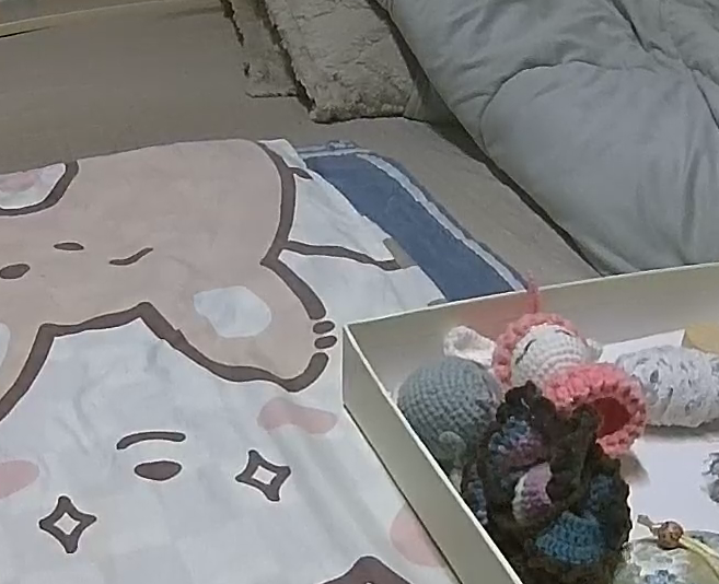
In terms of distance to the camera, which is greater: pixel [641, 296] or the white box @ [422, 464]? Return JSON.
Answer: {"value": "pixel [641, 296]"}
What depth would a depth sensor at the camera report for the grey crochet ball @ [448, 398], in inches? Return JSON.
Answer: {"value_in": 15.1}
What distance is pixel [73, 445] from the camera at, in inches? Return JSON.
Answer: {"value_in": 15.9}
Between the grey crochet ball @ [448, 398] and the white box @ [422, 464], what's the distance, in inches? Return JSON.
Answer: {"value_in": 1.6}
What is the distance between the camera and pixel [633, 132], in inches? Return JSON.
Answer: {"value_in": 25.9}
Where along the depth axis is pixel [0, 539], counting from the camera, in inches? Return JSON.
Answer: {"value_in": 13.6}
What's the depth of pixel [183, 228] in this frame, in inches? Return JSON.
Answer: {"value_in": 23.8}
